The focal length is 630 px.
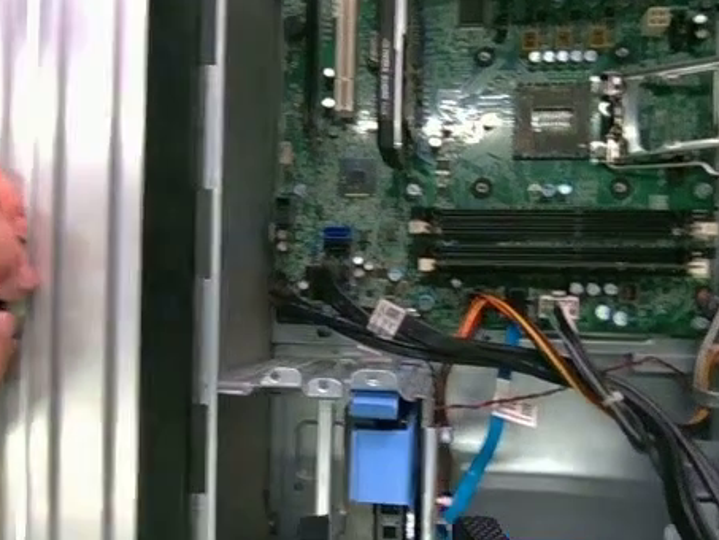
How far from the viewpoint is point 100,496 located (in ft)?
1.33

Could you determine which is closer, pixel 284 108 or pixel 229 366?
pixel 229 366

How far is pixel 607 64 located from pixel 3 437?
1.472 feet

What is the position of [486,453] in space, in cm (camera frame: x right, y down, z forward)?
(6.2, 9.0, 30.3)

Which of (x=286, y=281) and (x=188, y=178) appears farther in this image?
(x=286, y=281)

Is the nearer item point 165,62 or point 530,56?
point 165,62

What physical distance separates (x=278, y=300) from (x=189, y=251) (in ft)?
0.44

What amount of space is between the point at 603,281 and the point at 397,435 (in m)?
0.18

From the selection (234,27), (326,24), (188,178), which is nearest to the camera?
(188,178)

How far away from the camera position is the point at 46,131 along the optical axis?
0.42 m

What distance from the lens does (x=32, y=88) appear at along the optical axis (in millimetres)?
429

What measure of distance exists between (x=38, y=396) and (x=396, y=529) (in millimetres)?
299

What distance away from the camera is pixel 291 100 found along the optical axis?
38.2 centimetres

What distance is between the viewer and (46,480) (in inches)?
16.19

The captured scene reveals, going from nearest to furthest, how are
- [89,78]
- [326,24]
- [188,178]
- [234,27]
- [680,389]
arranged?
[188,178], [234,27], [680,389], [326,24], [89,78]

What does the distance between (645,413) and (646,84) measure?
0.18m

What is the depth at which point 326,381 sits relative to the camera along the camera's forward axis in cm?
22.8

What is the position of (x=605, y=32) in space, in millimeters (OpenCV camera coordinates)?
(135, -130, 353)

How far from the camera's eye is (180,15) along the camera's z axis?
0.23m

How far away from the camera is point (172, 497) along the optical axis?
21.6cm

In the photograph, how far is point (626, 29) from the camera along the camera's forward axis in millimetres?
356

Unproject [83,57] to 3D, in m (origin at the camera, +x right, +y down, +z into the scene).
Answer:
(-0.185, -0.141, 0.424)

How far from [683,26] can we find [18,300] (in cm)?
43.5
